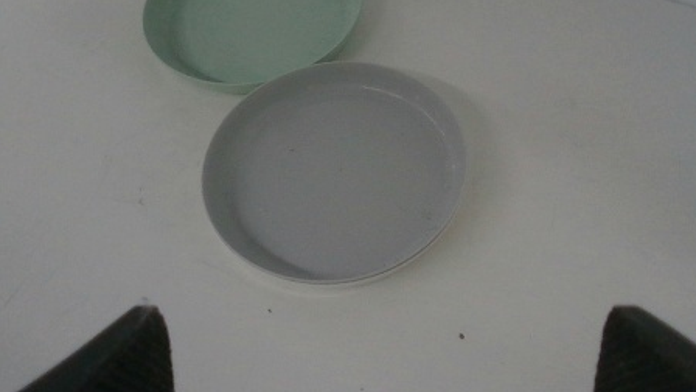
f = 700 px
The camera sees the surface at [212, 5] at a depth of 61cm.
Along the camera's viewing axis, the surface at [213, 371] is 44cm out.
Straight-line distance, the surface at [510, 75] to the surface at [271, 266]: 24cm.
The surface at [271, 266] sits 46cm from the camera.
